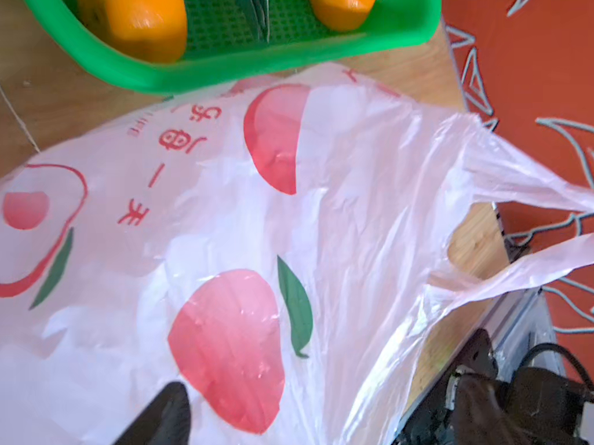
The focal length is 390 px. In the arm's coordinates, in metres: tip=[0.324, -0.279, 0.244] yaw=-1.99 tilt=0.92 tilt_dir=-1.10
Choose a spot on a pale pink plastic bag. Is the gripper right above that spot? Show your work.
Pale pink plastic bag: pixel (177, 250)
Spot straight below the gripper: (106, 314)
Offset right in the image ~ -0.008 m (measured in the arm's xy plane; from this camera angle, the point appears right of the landing spot)
Offset up in the image ~ 0.036 m
Image right, in the arm's axes = (cos(yaw), sin(yaw)) = (cos(-1.99), sin(-1.99)) = (-0.407, -0.913)
Image up, in the arm's axes = (-sin(yaw), cos(yaw)) = (0.913, -0.407)
Move = offset right * image right + offset up * image up = -0.008 * (-0.407, -0.913) + 0.036 * (0.913, -0.407) = (0.036, -0.007) m
New position = tip + move = (0.324, -0.279) + (0.036, -0.007) = (0.360, -0.286) m
Distance to move = sqrt(0.036**2 + (-0.007)**2) = 0.037 m
Lined up (within 0.02 m)? 0.037 >= 0.02, so no
